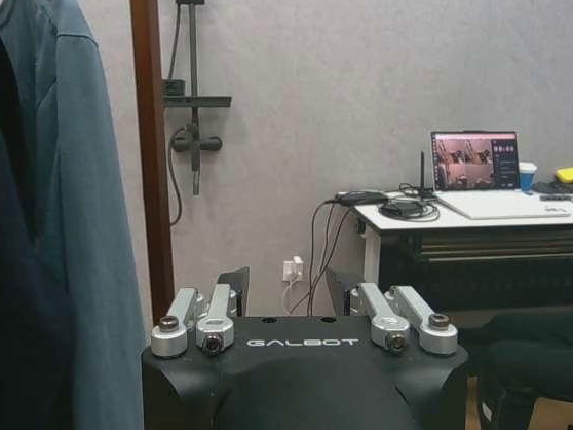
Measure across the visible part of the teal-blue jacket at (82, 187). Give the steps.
Actual size: about 7.3 cm
Edge pixels: (38, 197), (122, 180)
Apparent size = sqrt((122 - 38)^2 + (197 - 180)^2) = 86 px
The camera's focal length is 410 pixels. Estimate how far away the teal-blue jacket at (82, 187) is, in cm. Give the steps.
Distance = focal length * actual size / apparent size = 410 * 7.3 / 86 = 34.8 cm
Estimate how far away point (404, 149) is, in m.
1.68
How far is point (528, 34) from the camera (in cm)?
163.6
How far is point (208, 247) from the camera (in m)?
1.69
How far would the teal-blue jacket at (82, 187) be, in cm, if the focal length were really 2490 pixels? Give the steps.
Distance = focal length * actual size / apparent size = 2490 * 7.3 / 86 = 211.4 cm
